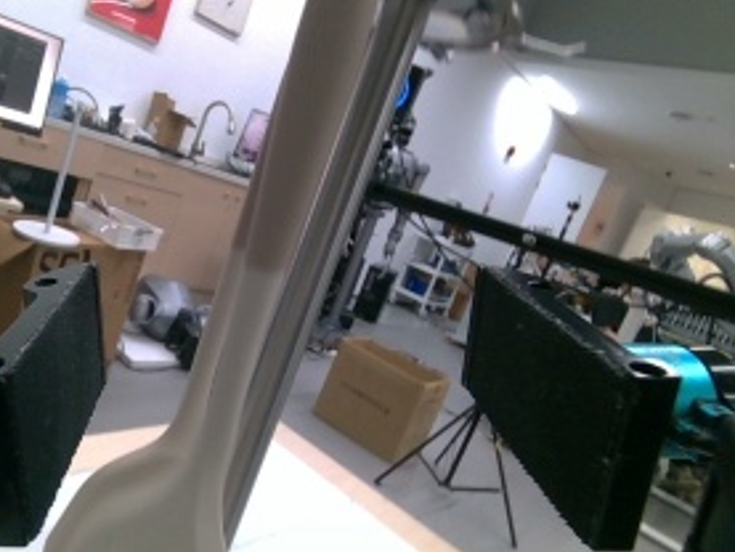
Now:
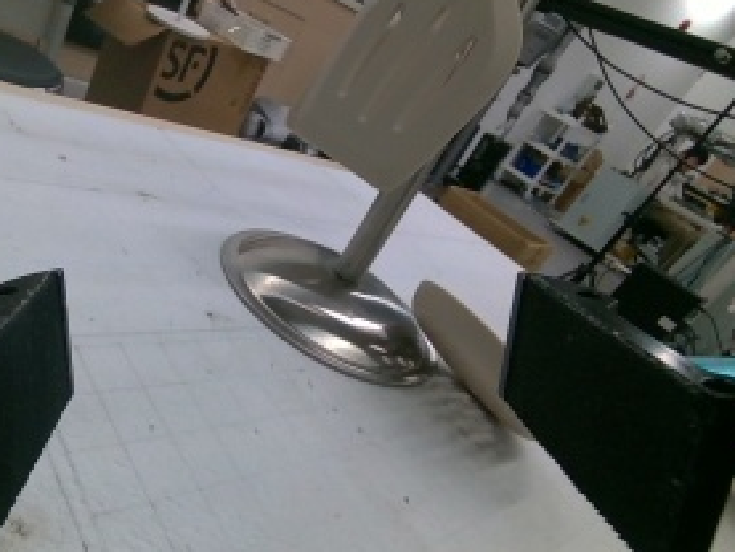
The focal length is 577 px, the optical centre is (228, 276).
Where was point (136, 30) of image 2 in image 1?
[3, 249]
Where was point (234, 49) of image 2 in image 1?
[108, 247]
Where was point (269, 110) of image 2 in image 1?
[157, 287]
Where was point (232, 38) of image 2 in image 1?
[104, 237]
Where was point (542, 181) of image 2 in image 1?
[432, 297]
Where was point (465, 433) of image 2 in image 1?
out of view
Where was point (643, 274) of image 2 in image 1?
hidden
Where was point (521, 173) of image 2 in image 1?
[412, 293]
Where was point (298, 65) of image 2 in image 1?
[182, 234]
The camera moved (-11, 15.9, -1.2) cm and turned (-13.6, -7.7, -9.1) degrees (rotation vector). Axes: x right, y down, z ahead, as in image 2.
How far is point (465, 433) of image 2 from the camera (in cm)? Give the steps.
Same point in image 1: out of view, so can't triangulate
Depth by eye ≈ 29.8 cm
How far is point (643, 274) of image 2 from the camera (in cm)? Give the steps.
Same point in image 1: hidden, so can't triangulate
Depth by eye ≈ 283.7 cm
